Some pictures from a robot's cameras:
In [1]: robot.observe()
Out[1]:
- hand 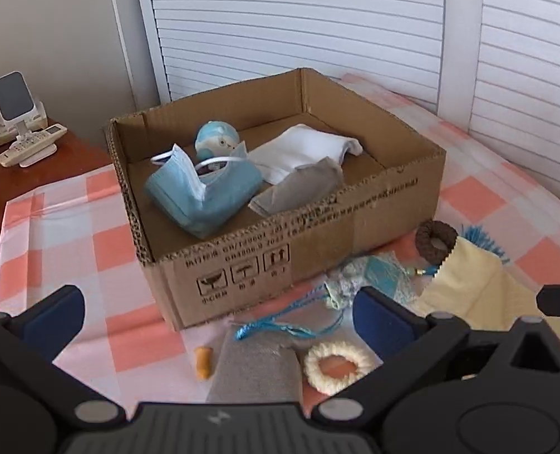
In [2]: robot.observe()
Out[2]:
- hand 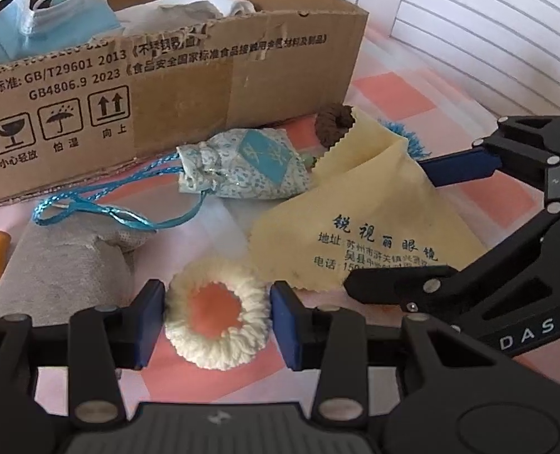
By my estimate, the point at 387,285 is 16.8 centimeters from the camera.
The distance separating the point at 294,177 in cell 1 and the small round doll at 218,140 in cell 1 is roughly 11.2 centimeters.
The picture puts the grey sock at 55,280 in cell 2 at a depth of 14.3 centimeters.
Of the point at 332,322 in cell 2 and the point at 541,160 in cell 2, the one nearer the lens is the point at 332,322 in cell 2.
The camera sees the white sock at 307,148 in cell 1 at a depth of 42.4 centimeters.
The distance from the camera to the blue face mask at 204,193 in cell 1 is 31.0 centimeters.
